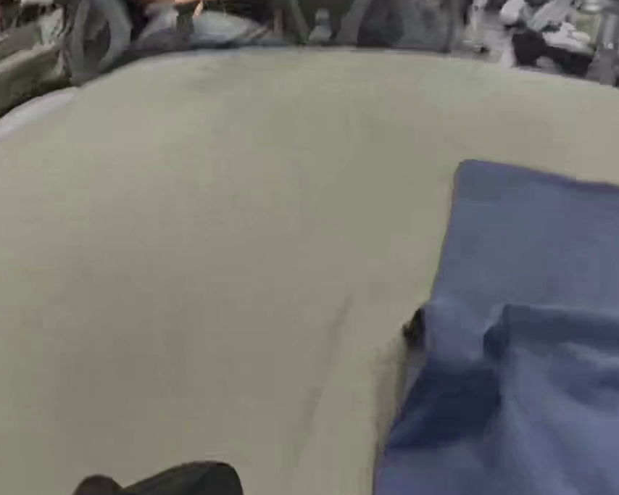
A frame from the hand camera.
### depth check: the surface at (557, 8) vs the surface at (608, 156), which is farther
The surface at (557, 8)

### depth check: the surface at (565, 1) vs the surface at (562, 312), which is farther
The surface at (565, 1)

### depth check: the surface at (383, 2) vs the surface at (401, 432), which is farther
The surface at (383, 2)

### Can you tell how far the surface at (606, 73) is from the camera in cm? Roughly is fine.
262 centimetres

